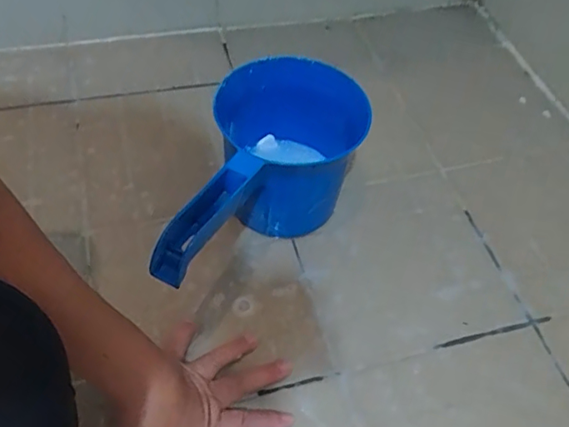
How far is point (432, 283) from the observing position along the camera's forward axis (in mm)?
549

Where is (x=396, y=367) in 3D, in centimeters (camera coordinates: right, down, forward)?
(10.0, 13.8, 48.8)

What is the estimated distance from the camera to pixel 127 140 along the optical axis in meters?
0.64

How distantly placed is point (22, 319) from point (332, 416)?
1.012ft

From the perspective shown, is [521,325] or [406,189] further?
[406,189]

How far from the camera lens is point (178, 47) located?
767 millimetres

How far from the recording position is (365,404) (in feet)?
1.54

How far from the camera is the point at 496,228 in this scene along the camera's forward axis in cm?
58.9

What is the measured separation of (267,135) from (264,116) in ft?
0.07

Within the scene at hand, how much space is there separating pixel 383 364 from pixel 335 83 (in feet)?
0.89

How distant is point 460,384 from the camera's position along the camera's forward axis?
19.17 inches

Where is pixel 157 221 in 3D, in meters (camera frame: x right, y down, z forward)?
(-0.131, 0.009, 0.561)

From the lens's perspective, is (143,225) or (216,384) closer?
(216,384)

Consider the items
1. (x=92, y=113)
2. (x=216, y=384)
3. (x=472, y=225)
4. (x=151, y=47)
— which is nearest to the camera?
(x=216, y=384)

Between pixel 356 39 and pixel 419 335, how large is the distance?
0.47 m

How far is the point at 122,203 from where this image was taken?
59.0 centimetres

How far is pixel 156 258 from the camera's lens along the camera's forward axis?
1.301 ft

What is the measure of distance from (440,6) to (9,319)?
0.90 m

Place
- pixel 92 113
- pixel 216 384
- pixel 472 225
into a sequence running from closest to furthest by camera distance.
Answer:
pixel 216 384, pixel 472 225, pixel 92 113

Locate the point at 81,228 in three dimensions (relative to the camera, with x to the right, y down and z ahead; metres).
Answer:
(-0.209, 0.015, 0.562)

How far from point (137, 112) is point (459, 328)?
0.46 metres

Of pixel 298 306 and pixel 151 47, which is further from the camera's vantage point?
pixel 151 47

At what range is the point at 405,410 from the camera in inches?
18.40
